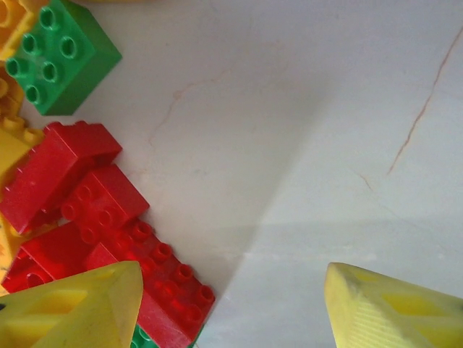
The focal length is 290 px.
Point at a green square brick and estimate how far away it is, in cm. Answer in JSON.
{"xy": [61, 54], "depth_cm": 13.0}
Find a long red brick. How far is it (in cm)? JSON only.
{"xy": [163, 279], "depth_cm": 14.1}
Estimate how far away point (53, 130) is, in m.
0.127
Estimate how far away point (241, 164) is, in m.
0.137
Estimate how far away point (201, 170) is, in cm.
14.4
